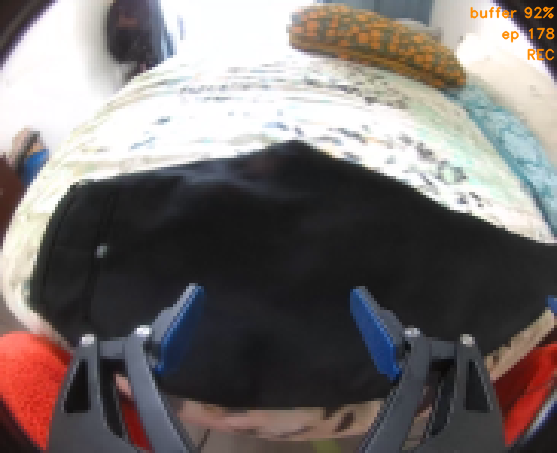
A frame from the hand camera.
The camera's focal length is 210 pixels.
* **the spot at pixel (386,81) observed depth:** 603 mm
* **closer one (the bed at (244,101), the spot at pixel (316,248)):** The spot at pixel (316,248)
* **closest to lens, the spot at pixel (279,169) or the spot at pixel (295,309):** The spot at pixel (295,309)
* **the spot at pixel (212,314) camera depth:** 148 mm
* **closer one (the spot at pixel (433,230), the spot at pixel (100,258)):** The spot at pixel (100,258)
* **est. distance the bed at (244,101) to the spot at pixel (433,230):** 396 mm
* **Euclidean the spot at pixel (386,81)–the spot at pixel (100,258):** 961 mm
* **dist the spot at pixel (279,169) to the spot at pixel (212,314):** 152 mm
